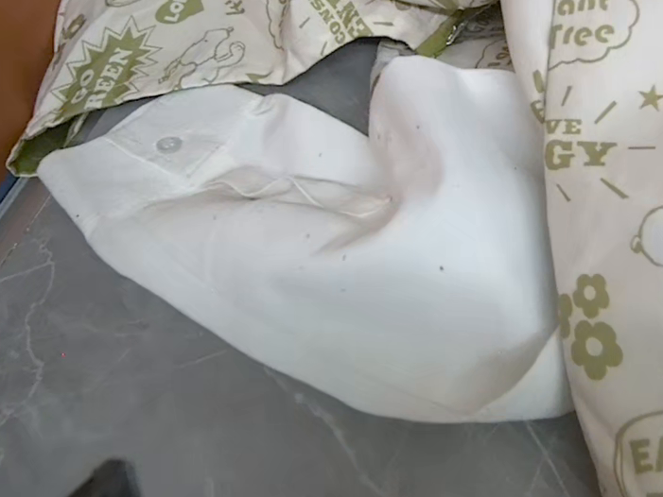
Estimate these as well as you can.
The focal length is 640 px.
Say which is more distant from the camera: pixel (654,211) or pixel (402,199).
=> Pixel (402,199).
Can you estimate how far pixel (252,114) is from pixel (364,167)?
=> 66mm.
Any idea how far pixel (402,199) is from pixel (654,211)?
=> 90mm.
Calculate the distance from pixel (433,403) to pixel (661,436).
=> 80mm.
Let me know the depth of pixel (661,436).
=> 179mm.
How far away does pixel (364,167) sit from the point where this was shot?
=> 305mm.
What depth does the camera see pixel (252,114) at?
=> 329mm.
